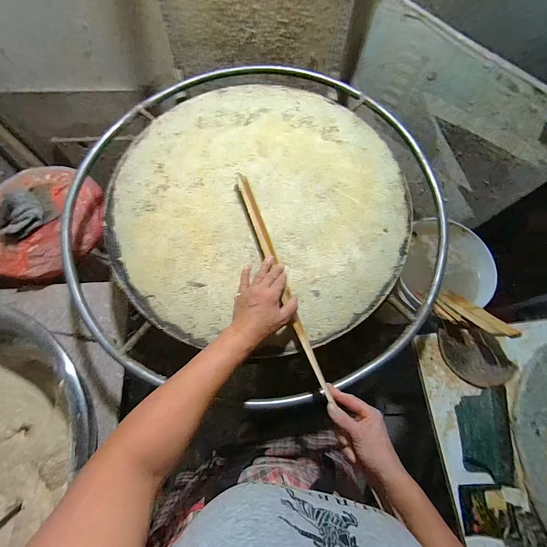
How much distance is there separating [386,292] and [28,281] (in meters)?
0.86

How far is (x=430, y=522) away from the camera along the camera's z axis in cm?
32.4

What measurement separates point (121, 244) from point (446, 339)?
77.4 cm

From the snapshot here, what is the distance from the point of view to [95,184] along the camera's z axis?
2.493 feet

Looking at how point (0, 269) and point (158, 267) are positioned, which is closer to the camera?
point (158, 267)

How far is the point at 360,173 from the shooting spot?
60.2cm

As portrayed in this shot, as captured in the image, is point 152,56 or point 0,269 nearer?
point 0,269

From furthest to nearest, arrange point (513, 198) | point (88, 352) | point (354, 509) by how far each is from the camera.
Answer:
point (513, 198)
point (88, 352)
point (354, 509)

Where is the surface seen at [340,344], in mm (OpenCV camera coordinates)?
(249, 264, 992)

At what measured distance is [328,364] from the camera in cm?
103.3

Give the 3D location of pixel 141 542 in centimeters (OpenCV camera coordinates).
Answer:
(-11.0, 22.5, 22.4)

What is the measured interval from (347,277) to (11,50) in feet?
3.61

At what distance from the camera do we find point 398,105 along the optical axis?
79.9cm

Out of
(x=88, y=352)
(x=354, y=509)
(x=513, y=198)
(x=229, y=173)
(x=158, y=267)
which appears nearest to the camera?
(x=354, y=509)

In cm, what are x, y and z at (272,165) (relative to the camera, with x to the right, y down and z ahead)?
(-0.2, -23.9, 59.6)

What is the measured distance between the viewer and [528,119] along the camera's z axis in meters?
0.63

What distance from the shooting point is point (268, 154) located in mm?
605

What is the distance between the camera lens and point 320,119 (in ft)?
2.10

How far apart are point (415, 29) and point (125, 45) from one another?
2.519 feet

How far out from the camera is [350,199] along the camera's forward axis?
57.8 centimetres

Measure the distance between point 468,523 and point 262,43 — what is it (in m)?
1.26

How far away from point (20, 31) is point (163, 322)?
2.957ft

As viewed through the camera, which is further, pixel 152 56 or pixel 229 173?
pixel 152 56
